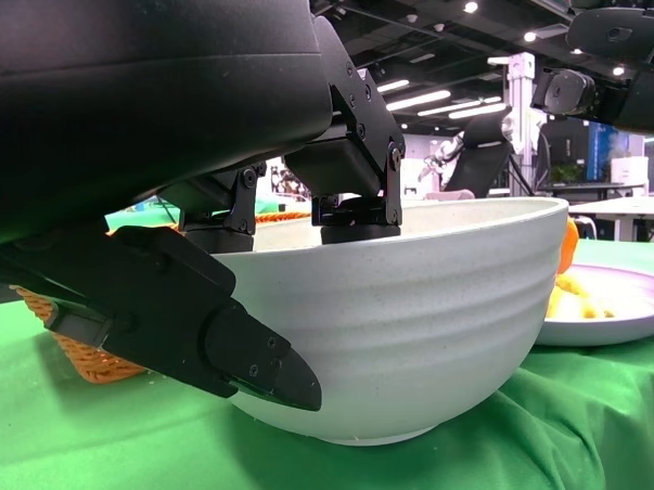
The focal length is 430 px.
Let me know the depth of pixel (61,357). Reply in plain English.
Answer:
Approximately 322 millimeters.
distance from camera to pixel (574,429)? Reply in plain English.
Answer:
About 186 millimeters from the camera.
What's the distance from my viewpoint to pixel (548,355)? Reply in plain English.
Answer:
Pixel (548,355) sits about 263 millimeters away.
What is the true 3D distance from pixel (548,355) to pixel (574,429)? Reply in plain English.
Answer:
About 82 millimeters.
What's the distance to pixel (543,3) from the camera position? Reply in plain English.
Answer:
Maybe 4351 millimeters.
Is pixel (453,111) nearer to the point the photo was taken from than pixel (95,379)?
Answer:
No
